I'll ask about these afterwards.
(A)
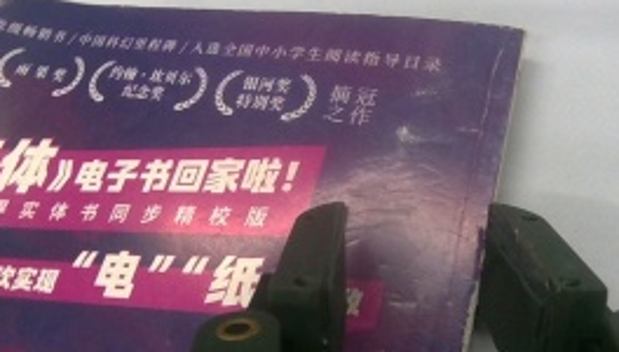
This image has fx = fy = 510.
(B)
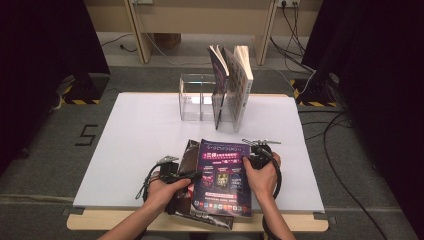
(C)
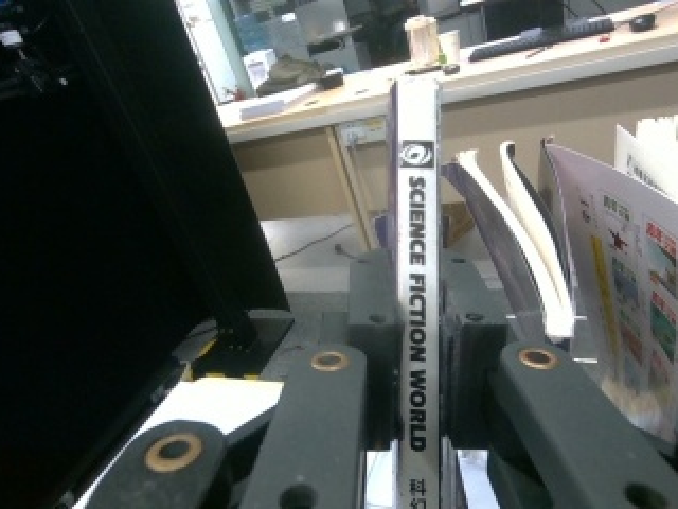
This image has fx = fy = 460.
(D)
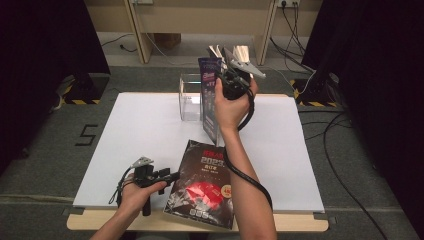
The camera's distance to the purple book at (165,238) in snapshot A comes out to 4.3 inches.
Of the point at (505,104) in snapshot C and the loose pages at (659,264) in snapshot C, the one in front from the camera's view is the loose pages at (659,264) in snapshot C.
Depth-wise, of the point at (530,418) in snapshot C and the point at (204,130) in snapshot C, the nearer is the point at (530,418) in snapshot C.
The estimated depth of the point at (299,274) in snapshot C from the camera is 85.1 inches.
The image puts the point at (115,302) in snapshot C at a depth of 57.5 inches.
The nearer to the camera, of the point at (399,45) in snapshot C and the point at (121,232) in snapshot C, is the point at (121,232) in snapshot C.
